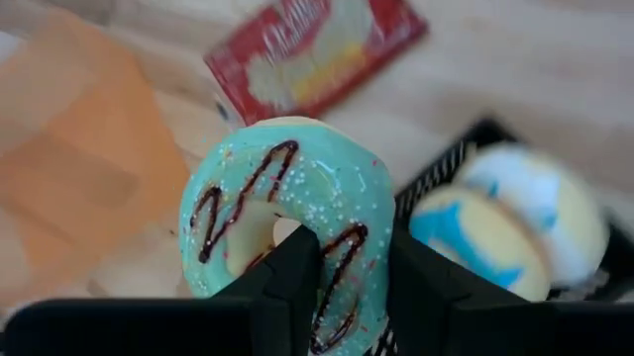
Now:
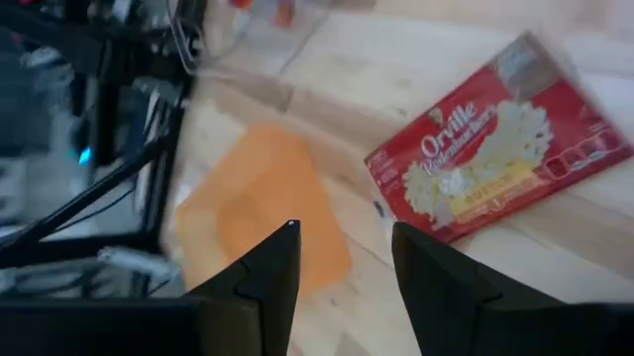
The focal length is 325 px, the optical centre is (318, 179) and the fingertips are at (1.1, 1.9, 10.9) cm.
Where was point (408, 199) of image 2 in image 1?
[253, 91]
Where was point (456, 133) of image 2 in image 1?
[296, 23]
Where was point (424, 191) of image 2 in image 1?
[268, 81]
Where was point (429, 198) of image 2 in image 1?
[273, 86]
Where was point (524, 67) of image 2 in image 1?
out of view
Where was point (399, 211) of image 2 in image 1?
[244, 105]
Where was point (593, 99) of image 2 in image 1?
out of view
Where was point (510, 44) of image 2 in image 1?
out of view
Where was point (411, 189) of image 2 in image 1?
[255, 81]
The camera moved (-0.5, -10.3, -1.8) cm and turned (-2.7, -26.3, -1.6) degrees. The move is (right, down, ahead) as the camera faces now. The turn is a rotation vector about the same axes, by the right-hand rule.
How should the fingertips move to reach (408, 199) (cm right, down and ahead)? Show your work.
In image 1: (253, 91)
Lens distortion: small
Without the rotation = (253, 91) rotated by (2.7, 26.3, 1.6) degrees = (408, 73)
Parallax in y = 73 - 199 = -126 px
Pixels from centre = 73 - 179 = -106 px
Depth = (focal length × move down - pixels from centre × move ahead) / parallax = (325 × (-10.3) - (-106) × (-1.8)) / (-126) = (-3347.5 - 190.8) / (-126) = -3538.3 / (-126) = 28.1 cm
Right of the camera = (x - centre x) × depth / focal length = (408 - 318) × 28.1 / 325 = 7.8 cm
Down from the camera = (y - centre y) × depth / focal length = (199 - 179) × 28.1 / 325 = 1.7 cm
From the fingertips = (right, down, depth) - fingertips = (7.8, 1.7, 28.1) - (1.1, 1.9, 10.9) = (6.7, -0.2, 17.2) cm
Would closing now pinch that exact spot? no
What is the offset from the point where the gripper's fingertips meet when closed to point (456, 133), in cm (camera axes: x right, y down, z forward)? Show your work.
In image 1: (296, 23)
Lens distortion: small
Without the rotation = (296, 23) rotated by (2.7, 26.3, 1.6) degrees = (459, -9)
Parallax in y = -9 - 133 = -142 px
Pixels from centre = -9 - 179 = -188 px
Depth = (focal length × move down - pixels from centre × move ahead) / parallax = (325 × (-10.3) - (-188) × (-1.8)) / (-142) = (-3347.5 - 338.4) / (-142) = -3685.9 / (-142) = 26.0 cm
Right of the camera = (x - centre x) × depth / focal length = (456 - 318) × 26.0 / 325 = 11.0 cm
Down from the camera = (y - centre y) × depth / focal length = (133 - 179) × 26.0 / 325 = -3.7 cm
From the fingertips = (right, down, depth) - fingertips = (11.0, -3.7, 26.0) - (1.1, 1.9, 10.9) = (9.9, -5.6, 15.1) cm
Would closing now pinch that exact spot? no
